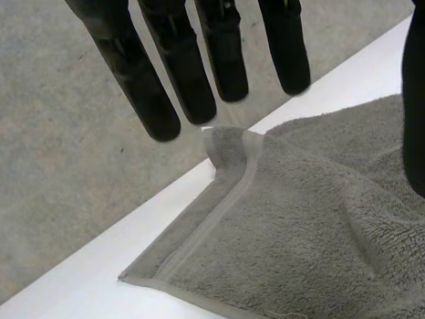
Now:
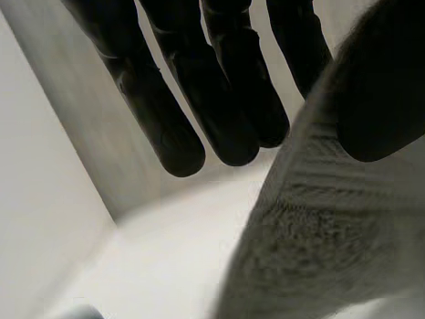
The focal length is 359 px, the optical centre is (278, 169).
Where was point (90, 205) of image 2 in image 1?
out of view
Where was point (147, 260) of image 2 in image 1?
out of view
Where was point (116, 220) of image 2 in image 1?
out of view
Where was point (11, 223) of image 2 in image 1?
out of view
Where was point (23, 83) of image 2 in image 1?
out of view
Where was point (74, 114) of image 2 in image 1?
out of view
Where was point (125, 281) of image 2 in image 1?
out of view
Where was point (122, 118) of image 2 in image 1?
out of view
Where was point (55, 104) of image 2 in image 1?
out of view
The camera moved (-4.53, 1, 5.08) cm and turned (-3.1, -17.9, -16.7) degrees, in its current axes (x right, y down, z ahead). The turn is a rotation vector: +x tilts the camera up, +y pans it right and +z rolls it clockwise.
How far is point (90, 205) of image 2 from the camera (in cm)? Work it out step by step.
In image 1: out of view, so can't triangulate
Depth ≈ 58.9 cm
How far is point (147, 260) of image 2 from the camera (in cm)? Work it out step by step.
In image 1: out of view, so can't triangulate
Depth ≈ 41.0 cm
